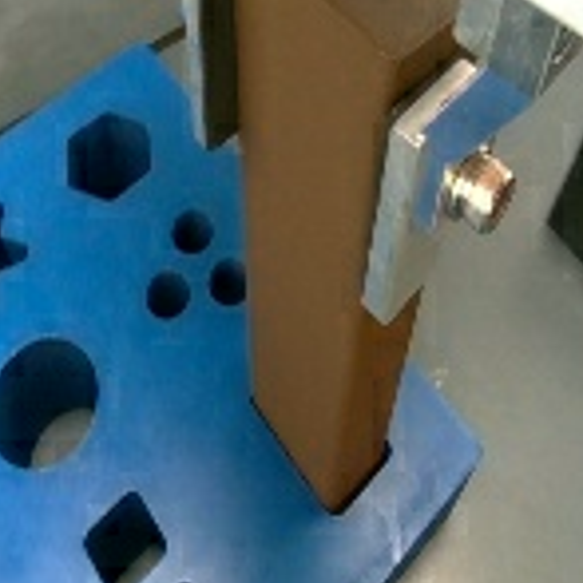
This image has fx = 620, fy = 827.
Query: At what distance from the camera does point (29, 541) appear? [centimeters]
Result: 21.2 centimeters or so.
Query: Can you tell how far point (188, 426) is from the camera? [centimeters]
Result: Depth: 23.3 centimeters.
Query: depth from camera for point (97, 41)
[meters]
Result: About 0.374 meters.
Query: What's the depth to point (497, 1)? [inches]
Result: It's 3.7 inches away.
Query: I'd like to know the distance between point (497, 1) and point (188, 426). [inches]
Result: That's roughly 6.7 inches.
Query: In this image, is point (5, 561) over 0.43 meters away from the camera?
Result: no
